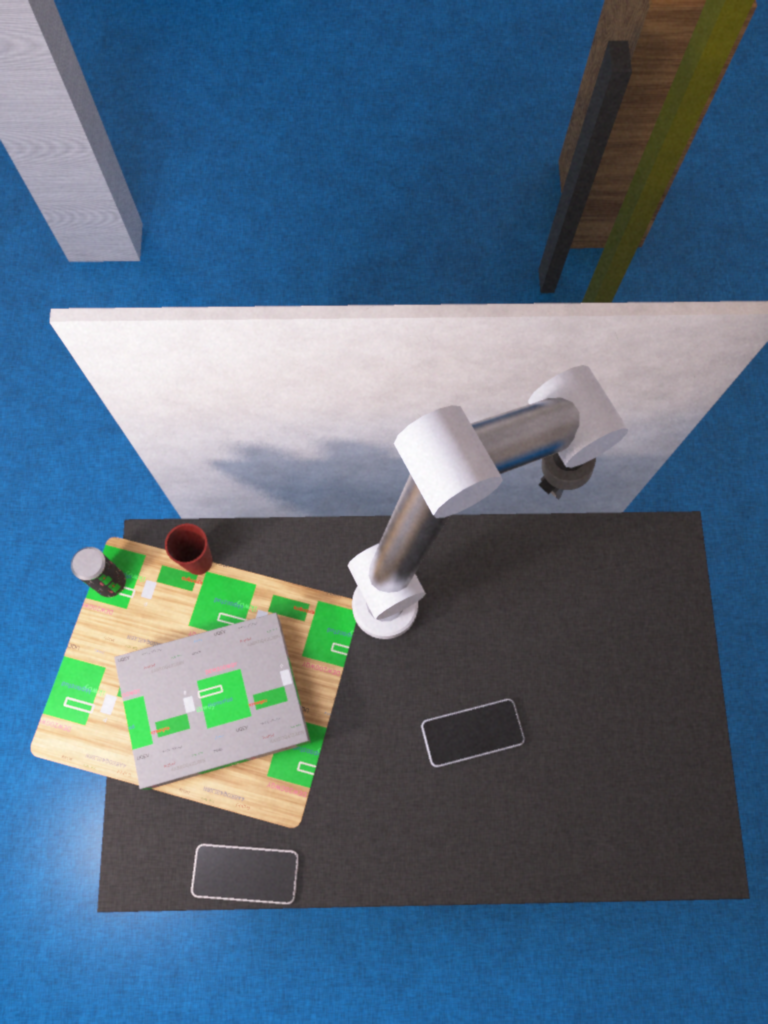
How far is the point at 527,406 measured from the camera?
1.039 metres

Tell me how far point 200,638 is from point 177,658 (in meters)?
0.047

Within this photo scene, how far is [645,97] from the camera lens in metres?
1.988

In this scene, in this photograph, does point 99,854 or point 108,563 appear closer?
point 108,563

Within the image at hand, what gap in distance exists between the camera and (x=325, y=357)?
138.1 cm

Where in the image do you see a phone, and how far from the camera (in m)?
(472, 732), 1.485 m

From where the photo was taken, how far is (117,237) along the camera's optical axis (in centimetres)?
239.5

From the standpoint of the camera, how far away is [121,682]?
4.769 ft

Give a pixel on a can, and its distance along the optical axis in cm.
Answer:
(98, 572), 142.9 cm

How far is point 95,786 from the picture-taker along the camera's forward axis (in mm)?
2092

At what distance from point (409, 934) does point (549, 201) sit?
1910 millimetres

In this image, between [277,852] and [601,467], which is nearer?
[277,852]

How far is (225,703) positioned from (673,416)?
90.2cm

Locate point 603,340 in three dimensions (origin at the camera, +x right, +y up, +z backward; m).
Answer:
(0.319, 0.249, -1.346)

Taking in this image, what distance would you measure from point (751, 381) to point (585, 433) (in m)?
1.573

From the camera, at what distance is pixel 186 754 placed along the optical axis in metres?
1.422

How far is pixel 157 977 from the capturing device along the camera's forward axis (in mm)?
1976

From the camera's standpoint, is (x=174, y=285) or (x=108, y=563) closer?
(x=108, y=563)

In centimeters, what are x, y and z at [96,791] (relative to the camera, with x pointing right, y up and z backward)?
(-64.8, -63.0, -208.9)
